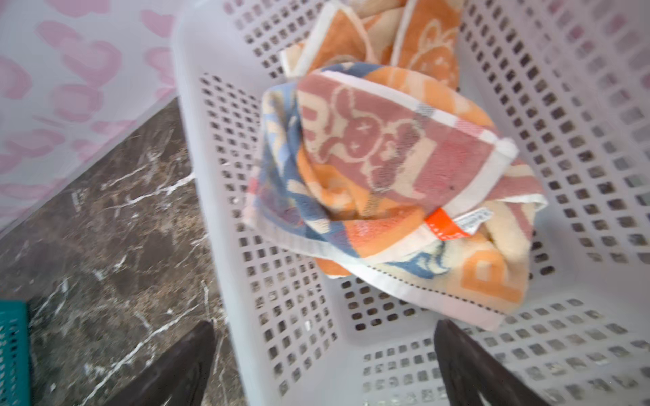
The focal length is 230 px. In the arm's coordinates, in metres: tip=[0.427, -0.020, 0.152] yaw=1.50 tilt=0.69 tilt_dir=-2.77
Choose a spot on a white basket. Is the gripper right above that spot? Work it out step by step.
White basket: pixel (330, 343)
Spot straight below the gripper: (364, 284)
Offset right in the picture ≈ -0.030 m
Offset up in the picture ≈ -0.046 m
Picture right, in the arm's axes = (cos(yaw), sin(yaw)) = (cos(1.50), sin(1.50)) = (0.071, 0.997)
Picture up, in the arm's axes = (-sin(yaw), cos(yaw)) = (-0.997, 0.071)
Move = offset right × picture right + offset up × picture up = -0.030 × (0.071, 0.997) + (-0.046) × (-0.997, 0.071) = (0.044, -0.033) m
Goal = tip + move = (0.427, -0.020) + (0.044, -0.033) = (0.471, -0.053) m
Length of the move = √(0.044² + (-0.033)²) = 0.055 m
Lined up (within 0.02 m)? 0.055 ≥ 0.02, so no
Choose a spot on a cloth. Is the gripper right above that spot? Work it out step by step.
Cloth: pixel (380, 151)
Spot straight below the gripper: (364, 284)
Offset right in the picture ≈ 0.021 m
Offset up in the picture ≈ 0.094 m
Picture right, in the arm's axes = (cos(yaw), sin(yaw)) = (cos(1.50), sin(1.50)) = (0.071, 0.997)
Picture up, in the arm's axes = (-sin(yaw), cos(yaw)) = (-0.997, 0.071)
Move = offset right × picture right + offset up × picture up = 0.021 × (0.071, 0.997) + 0.094 × (-0.997, 0.071) = (-0.092, 0.028) m
Goal = tip + move = (0.427, -0.020) + (-0.092, 0.028) = (0.335, 0.008) m
Length of the move = √((-0.092)² + 0.028²) = 0.096 m
Lined up (within 0.02 m)? 0.096 ≥ 0.02, so no
